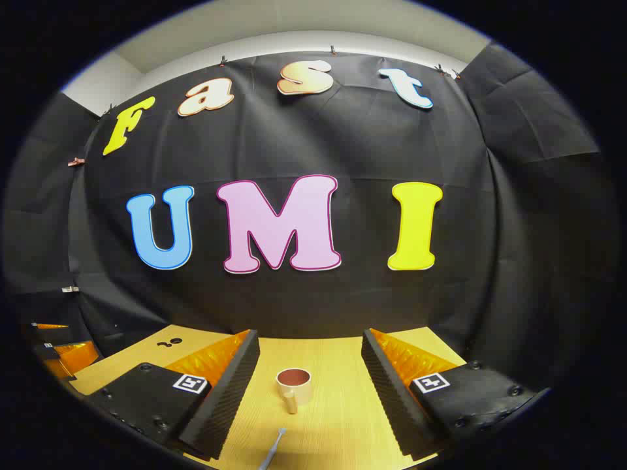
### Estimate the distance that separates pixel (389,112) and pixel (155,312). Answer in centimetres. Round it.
125 cm.

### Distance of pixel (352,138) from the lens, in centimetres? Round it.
56 cm.

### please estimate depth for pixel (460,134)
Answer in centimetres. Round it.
57 cm.

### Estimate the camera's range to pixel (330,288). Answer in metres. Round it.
0.60 m.

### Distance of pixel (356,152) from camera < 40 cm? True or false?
False.

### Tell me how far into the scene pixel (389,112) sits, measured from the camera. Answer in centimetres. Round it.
56 cm.

